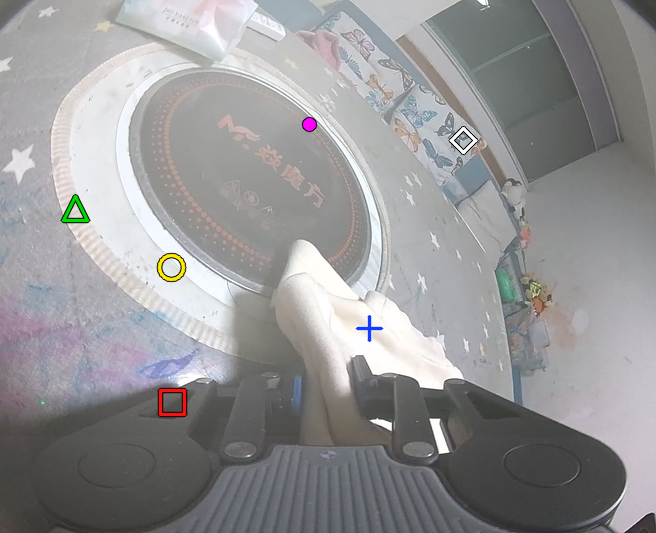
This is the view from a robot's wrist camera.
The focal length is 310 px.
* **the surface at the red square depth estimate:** 0.076 m
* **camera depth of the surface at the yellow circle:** 0.142 m
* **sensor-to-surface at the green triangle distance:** 0.106 m
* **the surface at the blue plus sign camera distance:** 0.180 m
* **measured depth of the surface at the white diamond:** 1.624 m
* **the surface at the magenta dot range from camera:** 0.295 m
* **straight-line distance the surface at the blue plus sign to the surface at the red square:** 0.125 m
